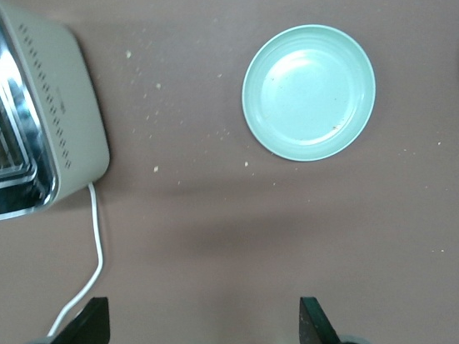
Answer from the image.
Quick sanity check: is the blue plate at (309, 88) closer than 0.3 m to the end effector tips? No.
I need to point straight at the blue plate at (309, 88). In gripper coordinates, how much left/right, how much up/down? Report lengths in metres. 0.138 m to the right, 0.176 m up.
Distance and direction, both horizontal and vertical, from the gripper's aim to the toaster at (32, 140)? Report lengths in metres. 0.205 m to the left, 0.091 m up.
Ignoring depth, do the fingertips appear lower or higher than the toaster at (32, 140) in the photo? Lower.
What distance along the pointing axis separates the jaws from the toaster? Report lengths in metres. About 0.199 m.
